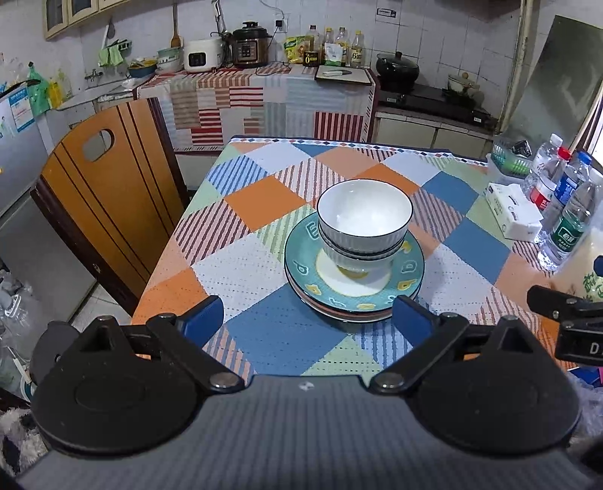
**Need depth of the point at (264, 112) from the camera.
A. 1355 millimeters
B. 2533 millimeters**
A

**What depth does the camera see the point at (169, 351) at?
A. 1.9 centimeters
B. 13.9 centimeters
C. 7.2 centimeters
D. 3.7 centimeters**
C

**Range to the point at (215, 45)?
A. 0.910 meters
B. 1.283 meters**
B

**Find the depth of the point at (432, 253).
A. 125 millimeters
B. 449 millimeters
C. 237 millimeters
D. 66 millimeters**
B

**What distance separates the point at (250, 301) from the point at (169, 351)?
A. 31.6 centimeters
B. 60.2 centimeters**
A

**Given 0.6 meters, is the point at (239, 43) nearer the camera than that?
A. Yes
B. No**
B

